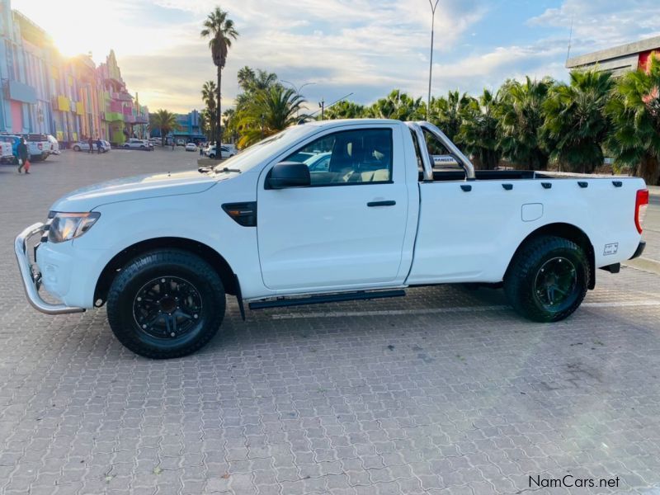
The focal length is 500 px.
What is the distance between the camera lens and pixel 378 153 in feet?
14.3

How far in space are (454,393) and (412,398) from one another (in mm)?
309

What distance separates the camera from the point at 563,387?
3.61 m

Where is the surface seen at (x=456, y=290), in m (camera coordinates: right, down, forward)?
(1.50, 0.51, 5.96)

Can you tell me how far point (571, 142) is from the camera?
20.3 m

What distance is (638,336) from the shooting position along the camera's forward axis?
461 cm

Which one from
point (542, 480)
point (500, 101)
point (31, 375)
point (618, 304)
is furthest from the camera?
point (500, 101)

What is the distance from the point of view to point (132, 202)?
374 cm

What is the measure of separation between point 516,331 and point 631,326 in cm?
118

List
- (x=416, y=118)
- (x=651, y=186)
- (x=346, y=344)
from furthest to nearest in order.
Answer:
(x=416, y=118) → (x=651, y=186) → (x=346, y=344)

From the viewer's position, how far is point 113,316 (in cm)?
376

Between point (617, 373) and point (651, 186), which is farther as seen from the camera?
point (651, 186)

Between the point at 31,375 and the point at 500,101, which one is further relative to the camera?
the point at 500,101

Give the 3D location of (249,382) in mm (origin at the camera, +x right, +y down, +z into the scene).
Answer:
(-581, 974, 3643)

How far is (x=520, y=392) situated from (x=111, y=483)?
2639 millimetres

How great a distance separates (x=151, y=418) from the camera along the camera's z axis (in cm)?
314

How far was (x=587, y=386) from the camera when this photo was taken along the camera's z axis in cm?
363

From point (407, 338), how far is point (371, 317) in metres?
0.62

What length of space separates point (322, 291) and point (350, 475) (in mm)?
1842

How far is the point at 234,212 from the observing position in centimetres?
390

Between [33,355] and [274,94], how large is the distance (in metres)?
26.5

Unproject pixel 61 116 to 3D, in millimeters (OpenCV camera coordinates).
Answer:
(-28358, -13809, 53281)
